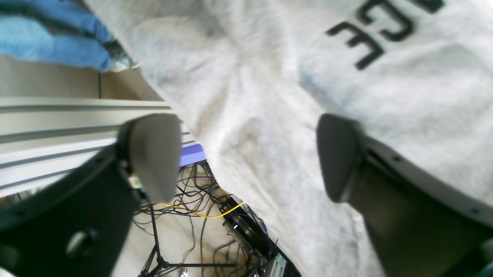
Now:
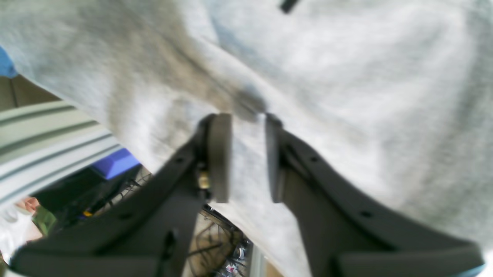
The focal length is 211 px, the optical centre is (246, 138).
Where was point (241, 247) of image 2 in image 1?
[256, 273]
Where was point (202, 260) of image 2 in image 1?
[214, 275]
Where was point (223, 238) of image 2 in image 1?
[240, 259]
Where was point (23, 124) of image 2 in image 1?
[129, 112]
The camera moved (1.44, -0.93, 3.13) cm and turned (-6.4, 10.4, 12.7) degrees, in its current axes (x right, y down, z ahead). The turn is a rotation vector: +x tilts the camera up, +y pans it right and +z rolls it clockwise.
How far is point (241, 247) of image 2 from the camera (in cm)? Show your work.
Match in image 1: (256, 273)
Lens distortion: small
With the camera's turn undone = (256, 273) rotated by (6.4, -10.4, -12.7) degrees = (244, 241)
Parallax in y = 241 − 247 = -6 px, too small to triangulate
Depth by eye ≈ 103.7 cm
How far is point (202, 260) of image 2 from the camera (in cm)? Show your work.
Match in image 1: (214, 275)
Lens distortion: small
With the camera's turn undone = (214, 275) rotated by (6.4, -10.4, -12.7) degrees = (205, 255)
Parallax in y = 255 − 260 = -5 px, too small to triangulate
Depth by eye ≈ 103.0 cm
